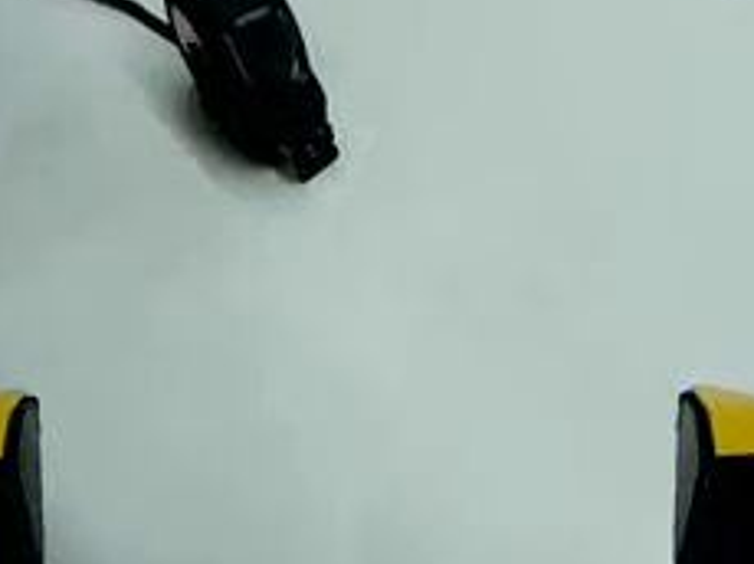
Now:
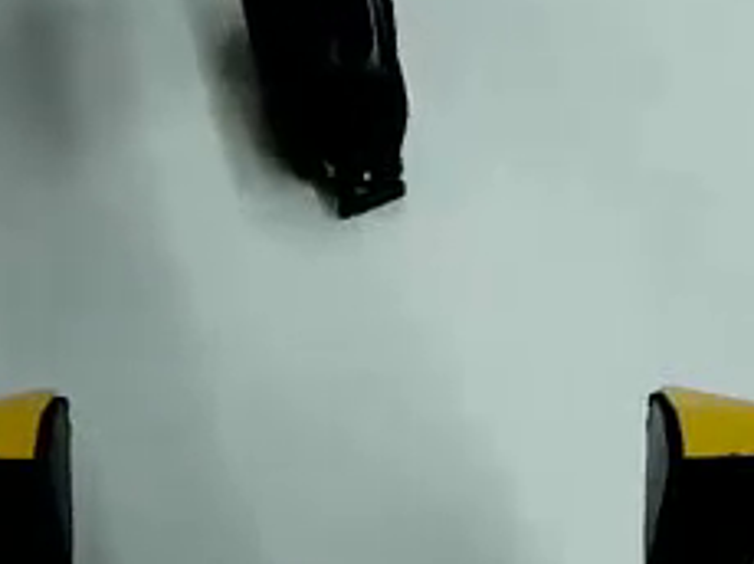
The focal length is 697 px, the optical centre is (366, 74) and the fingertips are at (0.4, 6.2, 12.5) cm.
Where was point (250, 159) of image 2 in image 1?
[222, 164]
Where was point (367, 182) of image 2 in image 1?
[312, 152]
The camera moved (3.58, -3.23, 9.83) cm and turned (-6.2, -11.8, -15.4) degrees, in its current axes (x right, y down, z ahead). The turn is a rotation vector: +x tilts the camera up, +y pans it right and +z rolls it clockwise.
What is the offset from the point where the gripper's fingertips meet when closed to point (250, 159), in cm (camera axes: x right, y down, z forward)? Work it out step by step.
Match in image 1: (222, 164)
Lens distortion: small
Without the rotation = (222, 164) rotated by (6.2, 11.8, 15.4) degrees = (358, 66)
Disparity in x = 358 - 250 = 108 px
Pixels from centre = 358 - 366 = -8 px
Depth = (focal length * move right - pixels from centre * move ahead) / disparity = (697 * 3.58 - (-8) * 9.83) / 108 = (2495.26 - (-78.64)) / 108 = 2573.9 / 108 = 23.8 cm
Right of the camera = (x - centre x) * depth / focal length = (250 - 366) * 23.8 / 697 = -4.0 cm
Down from the camera = (y - centre y) * depth / focal length = (159 - 74) * 23.8 / 697 = 2.9 cm
Offset = (right, down, depth) - fingertips = (-4.0, 2.9, 23.8) - (0.4, 6.2, 12.5) = (-4.4, -3.3, 11.3) cm
Between the fingers? no
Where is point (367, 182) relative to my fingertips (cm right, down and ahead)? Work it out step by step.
Match in image 1: (312, 152)
Lens distortion: small
Without the rotation = (312, 152) rotated by (6.2, 11.8, 15.4) degrees = (446, 79)
Disparity in y = 79 - 182 = -103 px
Pixels from centre = 79 - 74 = 5 px
Depth = (focal length * move down - pixels from centre * move ahead) / disparity = (697 * (-3.23) - 5 * 9.83) / (-103) = (-2251.31 - 49.15) / (-103) = -2300.46 / (-103) = 22.3 cm
Right of the camera = (x - centre x) * depth / focal length = (367 - 366) * 22.3 / 697 = 0.0 cm
Down from the camera = (y - centre y) * depth / focal length = (182 - 74) * 22.3 / 697 = 3.5 cm
Offset = (right, down, depth) - fingertips = (0.0, 3.5, 22.3) - (0.4, 6.2, 12.5) = (-0.4, -2.7, 9.8) cm
Between the fingers? no
